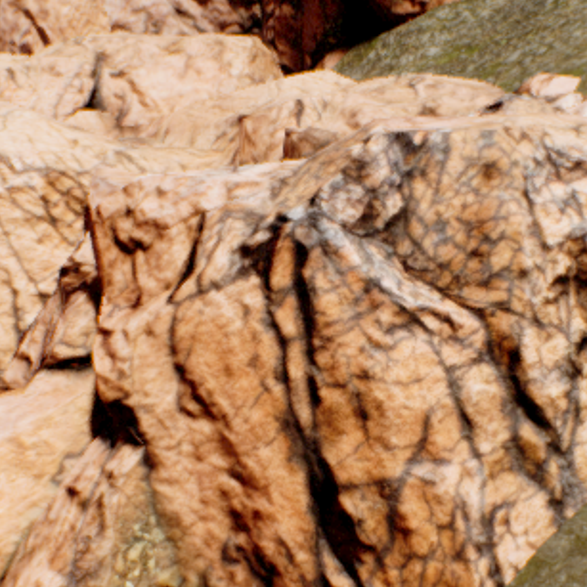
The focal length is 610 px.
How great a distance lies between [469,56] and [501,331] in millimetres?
32724

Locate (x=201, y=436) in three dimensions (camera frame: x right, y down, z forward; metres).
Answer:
(-1.95, 3.20, 13.73)

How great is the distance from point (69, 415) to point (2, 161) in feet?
50.1

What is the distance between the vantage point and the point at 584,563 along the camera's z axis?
9764 mm

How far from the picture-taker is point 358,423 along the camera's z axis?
11.6 m

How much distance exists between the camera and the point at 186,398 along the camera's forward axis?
13.9 metres

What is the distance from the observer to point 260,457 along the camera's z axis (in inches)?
508

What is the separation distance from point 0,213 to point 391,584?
75.6ft

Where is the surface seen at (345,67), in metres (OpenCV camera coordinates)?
(4.51, -18.16, 50.91)

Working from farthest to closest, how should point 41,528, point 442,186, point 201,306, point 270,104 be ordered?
point 270,104 > point 41,528 > point 201,306 > point 442,186

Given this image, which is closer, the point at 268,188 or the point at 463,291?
the point at 463,291

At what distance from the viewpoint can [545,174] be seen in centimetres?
1181

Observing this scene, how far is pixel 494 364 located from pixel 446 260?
2386 mm

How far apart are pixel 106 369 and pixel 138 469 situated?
251 cm

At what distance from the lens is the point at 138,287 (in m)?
16.2

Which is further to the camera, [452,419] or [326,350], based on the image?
[326,350]

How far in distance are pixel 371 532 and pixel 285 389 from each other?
330cm

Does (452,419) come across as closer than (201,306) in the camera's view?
Yes

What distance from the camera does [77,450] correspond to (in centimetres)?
1694

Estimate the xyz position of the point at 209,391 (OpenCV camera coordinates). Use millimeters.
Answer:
(-1754, 2166, 13617)

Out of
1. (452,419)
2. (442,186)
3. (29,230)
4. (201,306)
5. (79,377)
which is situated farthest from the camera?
(29,230)

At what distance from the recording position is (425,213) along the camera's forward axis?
12670mm

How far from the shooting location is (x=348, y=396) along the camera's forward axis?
11.7 meters
